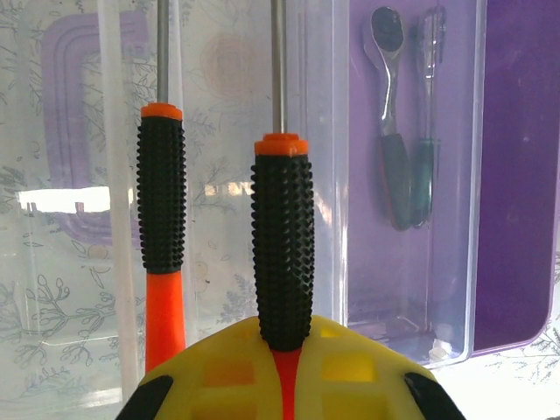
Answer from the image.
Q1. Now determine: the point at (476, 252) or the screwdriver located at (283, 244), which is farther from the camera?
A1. the point at (476, 252)

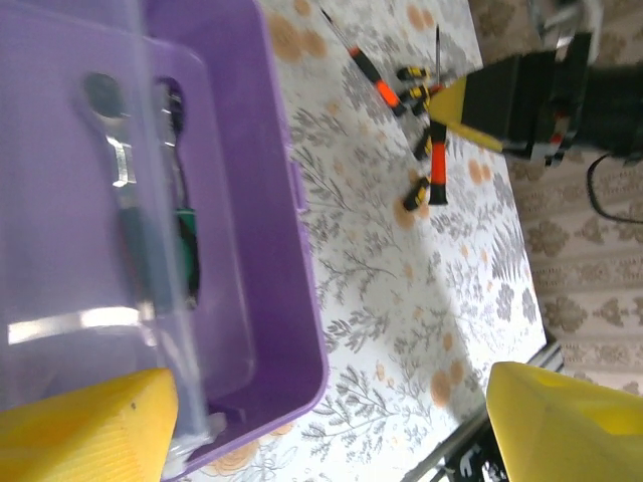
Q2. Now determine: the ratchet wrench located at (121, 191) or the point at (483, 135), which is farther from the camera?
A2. the point at (483, 135)

